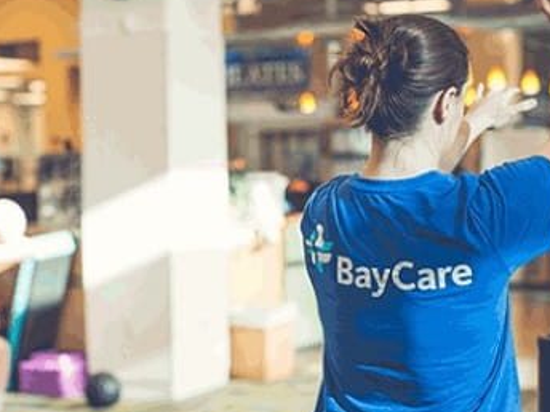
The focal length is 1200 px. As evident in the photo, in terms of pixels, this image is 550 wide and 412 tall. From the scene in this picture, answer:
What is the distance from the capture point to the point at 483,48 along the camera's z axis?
42.0 feet

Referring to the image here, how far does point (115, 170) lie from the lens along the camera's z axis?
6.67m

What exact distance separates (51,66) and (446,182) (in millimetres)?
12675

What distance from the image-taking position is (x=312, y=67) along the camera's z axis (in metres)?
12.4

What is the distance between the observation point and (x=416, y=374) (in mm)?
1582

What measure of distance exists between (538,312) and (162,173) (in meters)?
5.10

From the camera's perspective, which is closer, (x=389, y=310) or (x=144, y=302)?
(x=389, y=310)

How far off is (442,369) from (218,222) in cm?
544

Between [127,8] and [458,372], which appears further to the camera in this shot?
[127,8]

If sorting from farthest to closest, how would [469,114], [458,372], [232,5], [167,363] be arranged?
[232,5]
[167,363]
[469,114]
[458,372]

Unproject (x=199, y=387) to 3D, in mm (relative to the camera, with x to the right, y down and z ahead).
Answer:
(-432, 1034, 6825)

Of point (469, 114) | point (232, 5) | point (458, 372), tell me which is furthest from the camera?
point (232, 5)

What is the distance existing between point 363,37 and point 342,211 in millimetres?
237

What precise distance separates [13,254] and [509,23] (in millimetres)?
5510

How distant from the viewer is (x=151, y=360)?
664 centimetres

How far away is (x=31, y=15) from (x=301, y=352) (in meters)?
6.84

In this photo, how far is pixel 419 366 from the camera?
5.18 ft

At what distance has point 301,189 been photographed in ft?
36.3

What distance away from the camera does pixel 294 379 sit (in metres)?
7.27

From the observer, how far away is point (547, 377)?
149 inches

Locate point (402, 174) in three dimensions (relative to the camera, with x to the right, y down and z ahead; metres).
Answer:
(0.17, -0.04, 1.63)

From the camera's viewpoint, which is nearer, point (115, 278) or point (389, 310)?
point (389, 310)

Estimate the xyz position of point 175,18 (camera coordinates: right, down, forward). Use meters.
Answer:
(-0.55, -1.03, 6.59)
